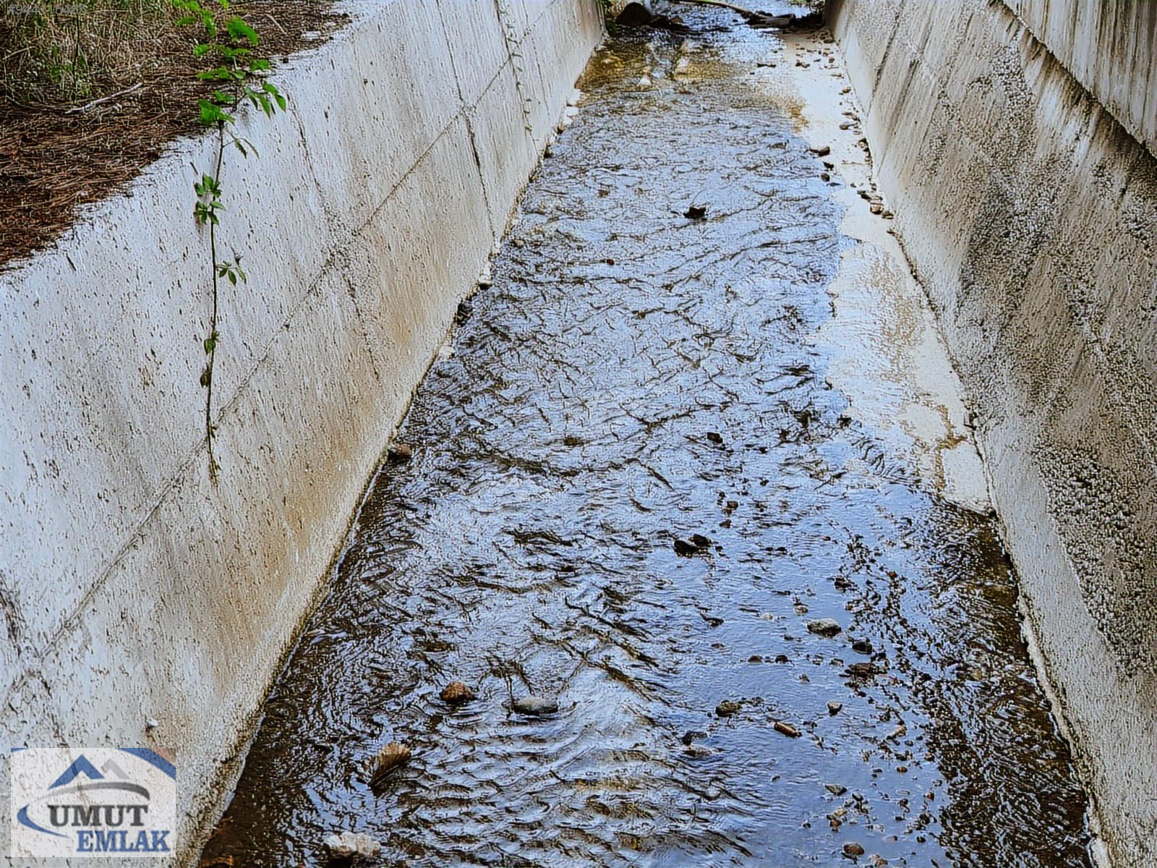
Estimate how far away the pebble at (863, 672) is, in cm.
370.7
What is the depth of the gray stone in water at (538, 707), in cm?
353.1
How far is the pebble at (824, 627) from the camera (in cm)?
388.9
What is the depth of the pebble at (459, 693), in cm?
355.1
